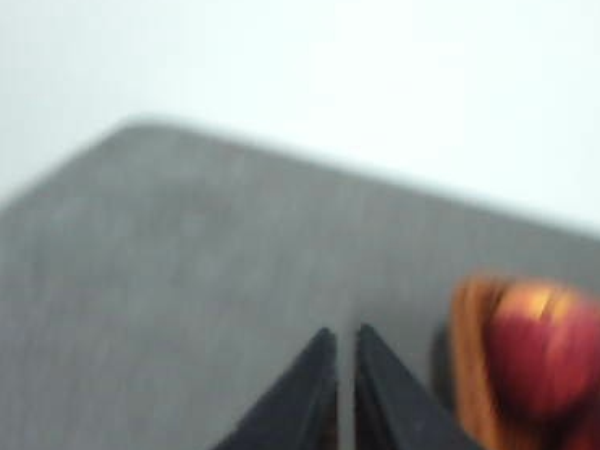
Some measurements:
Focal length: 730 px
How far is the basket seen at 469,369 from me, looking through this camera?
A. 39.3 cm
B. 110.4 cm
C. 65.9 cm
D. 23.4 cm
A.
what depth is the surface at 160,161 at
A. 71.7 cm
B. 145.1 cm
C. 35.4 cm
A.
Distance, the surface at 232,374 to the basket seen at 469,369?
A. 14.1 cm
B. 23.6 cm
A.
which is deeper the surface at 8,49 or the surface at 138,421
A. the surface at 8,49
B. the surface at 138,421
A.
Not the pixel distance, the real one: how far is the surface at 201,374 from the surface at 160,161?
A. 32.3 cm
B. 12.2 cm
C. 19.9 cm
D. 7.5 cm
A.
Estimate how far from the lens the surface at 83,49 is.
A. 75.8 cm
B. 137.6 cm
A.
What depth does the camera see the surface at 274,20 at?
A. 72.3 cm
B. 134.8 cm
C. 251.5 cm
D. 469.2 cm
A.
